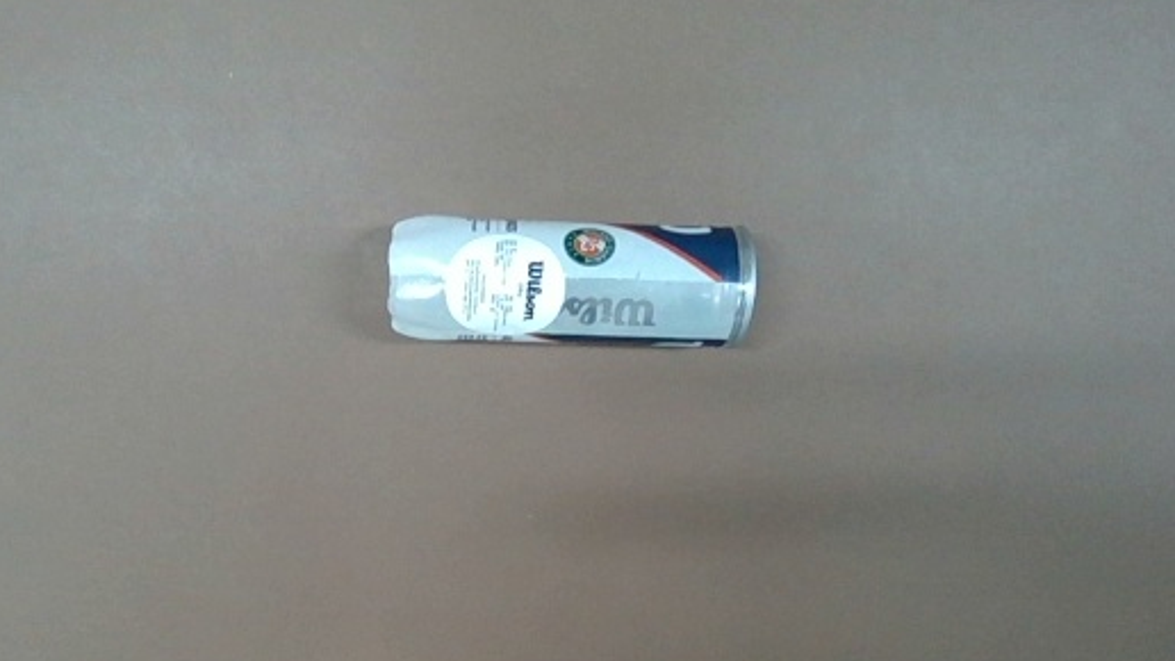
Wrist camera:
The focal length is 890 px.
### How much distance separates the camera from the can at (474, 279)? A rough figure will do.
52 cm or so.

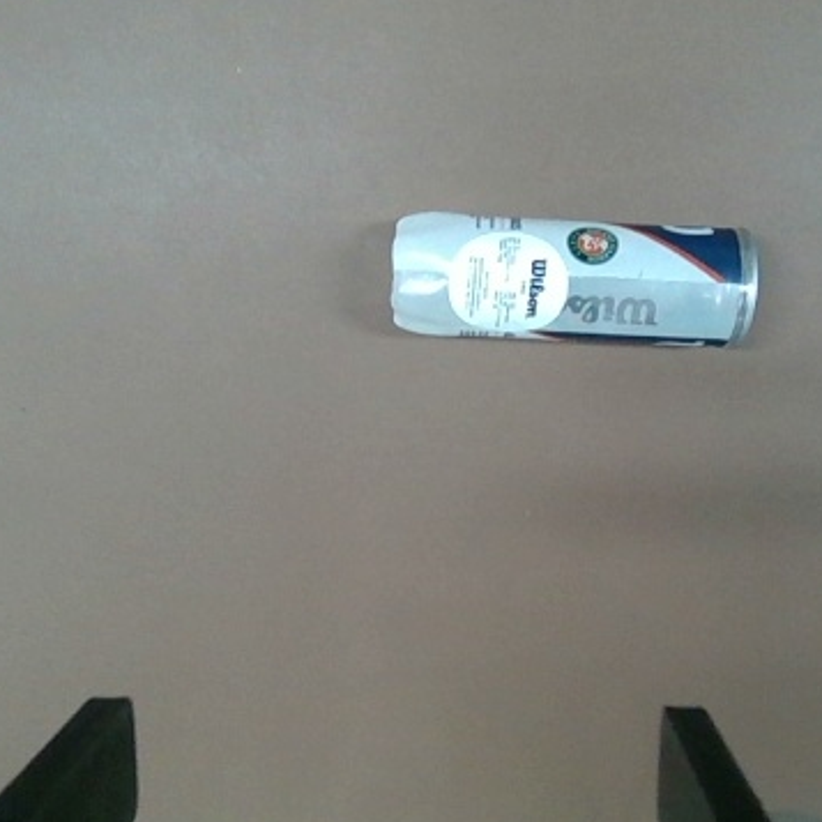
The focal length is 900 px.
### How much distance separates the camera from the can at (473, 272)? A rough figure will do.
52 cm or so.

